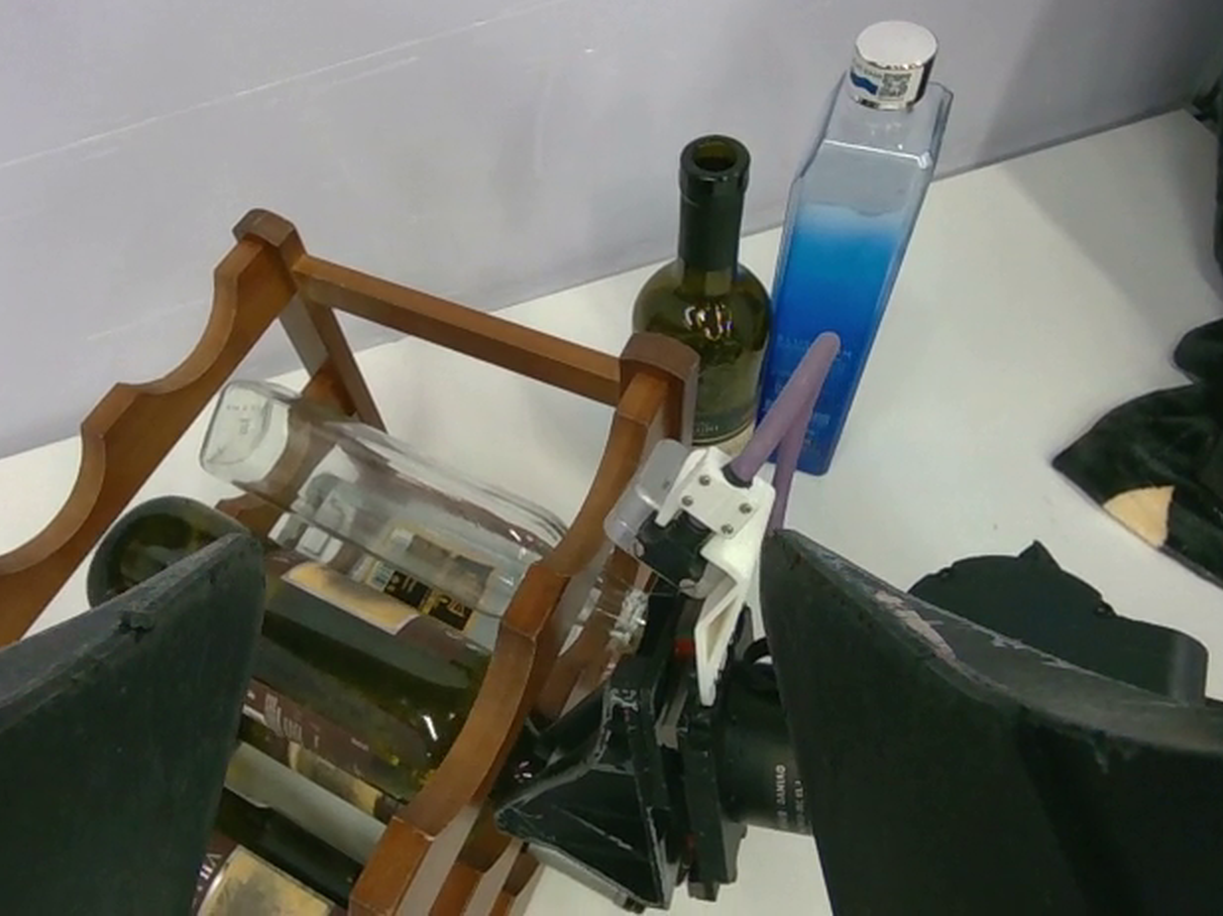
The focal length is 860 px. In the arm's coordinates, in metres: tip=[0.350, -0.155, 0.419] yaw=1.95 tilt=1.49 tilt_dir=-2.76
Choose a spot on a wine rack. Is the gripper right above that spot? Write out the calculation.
Wine rack: at (446, 865)
Going straight down, the gripper lands at: (584, 804)
Gap right in the image: about -0.045 m
Gap up in the image: about -0.024 m
Image right, in the arm's axes = (cos(yaw), sin(yaw)) = (cos(1.95), sin(1.95)) = (-0.370, 0.929)
Image up, in the arm's axes = (-sin(yaw), cos(yaw)) = (-0.929, -0.370)
Move = gap right * image right + gap up * image up = -0.045 * (-0.370, 0.929) + (-0.024) * (-0.929, -0.370) = (0.039, -0.033) m
New position = tip + move = (0.350, -0.155) + (0.039, -0.033) = (0.389, -0.188) m
Length of the move = sqrt(0.039^2 + (-0.033)^2) = 0.051 m
Lined up (within 0.02 m)? 0.051 >= 0.02, so no
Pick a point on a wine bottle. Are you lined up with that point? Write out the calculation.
Wine bottle: at (363, 669)
Going straight down, the gripper lands at: (584, 804)
Gap right in the image: about -0.093 m
Gap up in the image: about 0.061 m
Image right, in the arm's axes = (cos(yaw), sin(yaw)) = (cos(1.95), sin(1.95)) = (-0.370, 0.929)
Image up, in the arm's axes = (-sin(yaw), cos(yaw)) = (-0.929, -0.370)
Move = gap right * image right + gap up * image up = -0.093 * (-0.370, 0.929) + 0.061 * (-0.929, -0.370) = (-0.022, -0.109) m
New position = tip + move = (0.350, -0.155) + (-0.022, -0.109) = (0.328, -0.264) m
Length of the move = sqrt((-0.022)^2 + (-0.109)^2) = 0.111 m
Lined up (within 0.02 m)? 0.111 >= 0.02, so no
